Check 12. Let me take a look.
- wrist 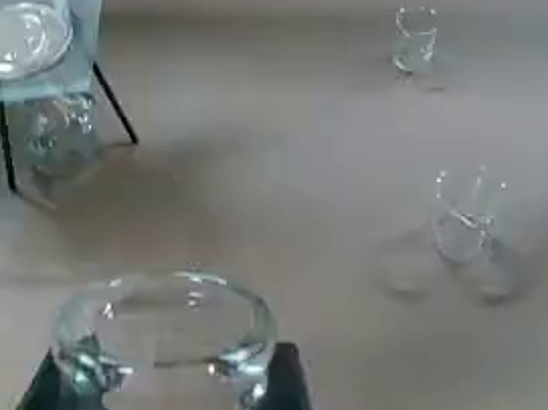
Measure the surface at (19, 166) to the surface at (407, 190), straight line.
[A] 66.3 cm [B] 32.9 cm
B
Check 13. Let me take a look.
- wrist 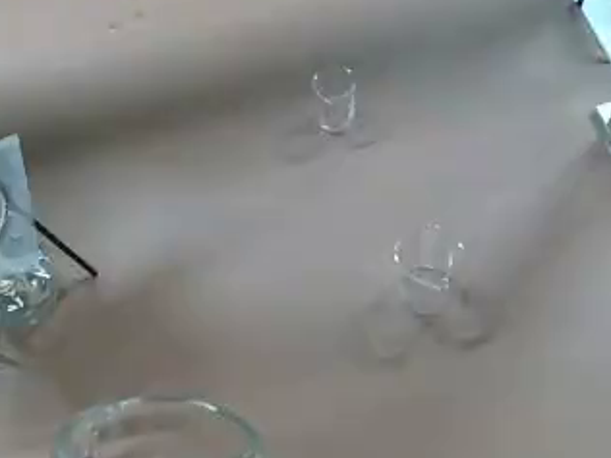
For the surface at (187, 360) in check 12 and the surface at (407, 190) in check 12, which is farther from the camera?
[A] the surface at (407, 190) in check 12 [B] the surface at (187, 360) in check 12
A
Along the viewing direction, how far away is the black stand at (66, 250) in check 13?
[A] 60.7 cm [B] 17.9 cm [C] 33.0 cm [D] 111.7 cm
A
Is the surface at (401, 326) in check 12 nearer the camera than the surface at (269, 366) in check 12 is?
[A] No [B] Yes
A
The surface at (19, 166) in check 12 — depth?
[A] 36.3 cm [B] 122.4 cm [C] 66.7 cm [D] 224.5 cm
C
